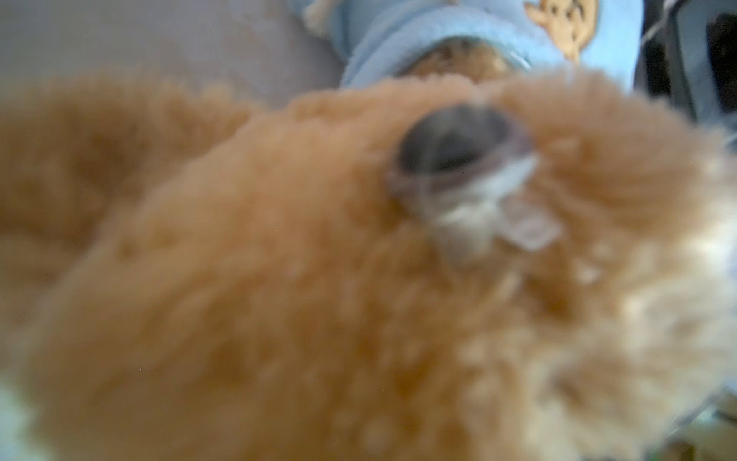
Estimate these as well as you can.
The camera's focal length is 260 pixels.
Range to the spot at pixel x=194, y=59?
8.3 cm from the camera.

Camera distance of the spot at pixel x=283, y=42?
Roughly 10.0 cm from the viewpoint.

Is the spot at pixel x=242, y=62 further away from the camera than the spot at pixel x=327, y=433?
Yes

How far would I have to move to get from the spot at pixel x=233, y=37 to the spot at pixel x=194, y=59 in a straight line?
It's about 1.5 cm.

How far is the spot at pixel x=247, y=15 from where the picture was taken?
Somewhere near 9.0 cm.

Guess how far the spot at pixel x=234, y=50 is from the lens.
Approximately 9.0 cm.

